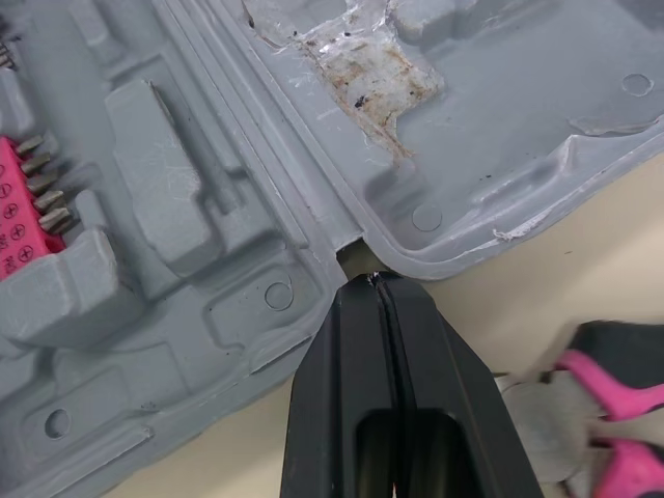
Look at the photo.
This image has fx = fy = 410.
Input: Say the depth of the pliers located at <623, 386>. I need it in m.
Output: 0.094 m
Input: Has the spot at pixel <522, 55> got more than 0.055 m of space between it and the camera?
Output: yes
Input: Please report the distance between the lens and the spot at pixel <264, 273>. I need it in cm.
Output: 11.5 cm
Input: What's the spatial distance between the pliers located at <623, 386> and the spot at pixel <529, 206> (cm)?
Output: 4.7 cm
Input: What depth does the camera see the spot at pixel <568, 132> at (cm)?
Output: 11.1 cm
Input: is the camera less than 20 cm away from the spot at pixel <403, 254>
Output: yes
